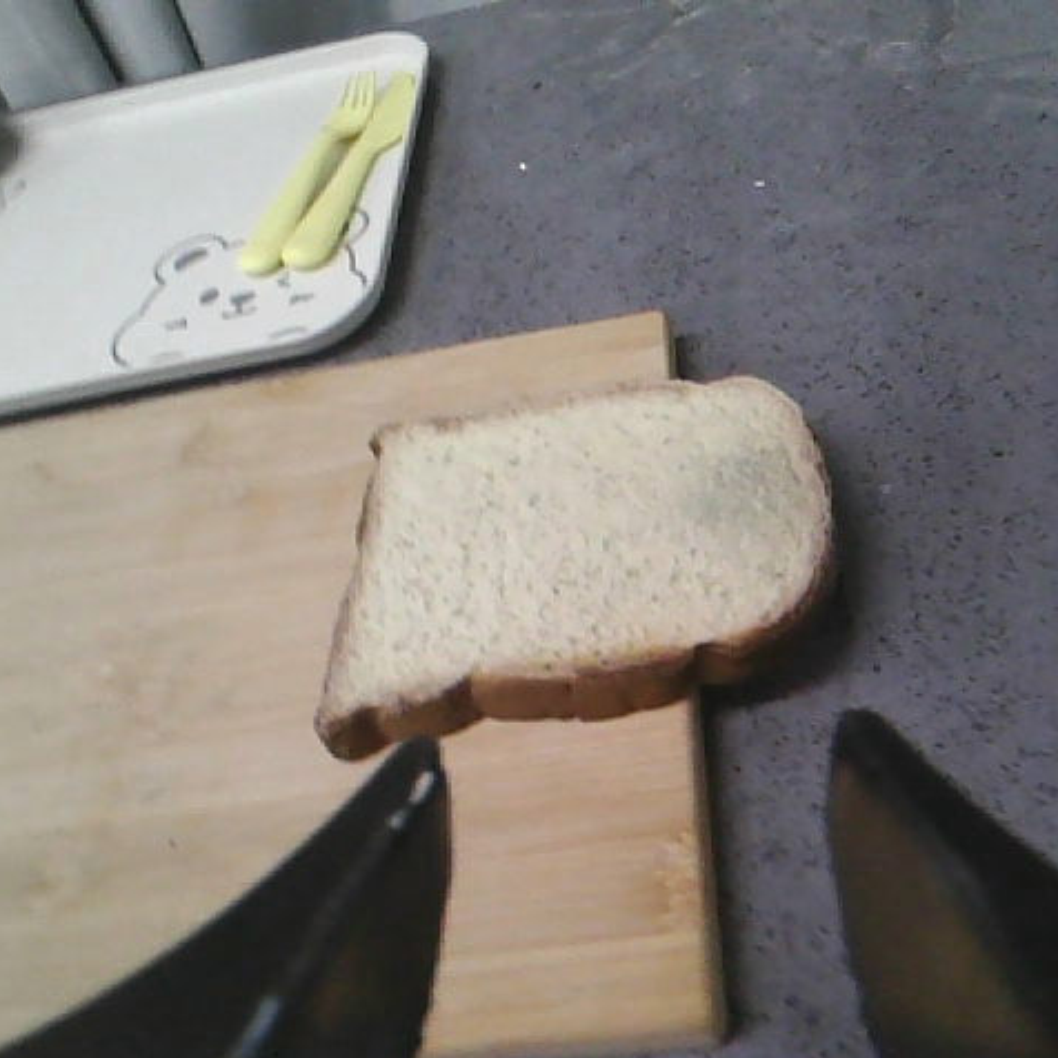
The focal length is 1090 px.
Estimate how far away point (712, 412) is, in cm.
32.5
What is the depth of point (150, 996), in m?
0.07
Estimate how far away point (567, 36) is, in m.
0.60
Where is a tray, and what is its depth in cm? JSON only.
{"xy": [83, 276], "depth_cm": 53.5}
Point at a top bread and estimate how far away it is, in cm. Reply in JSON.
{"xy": [585, 556], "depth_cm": 29.9}
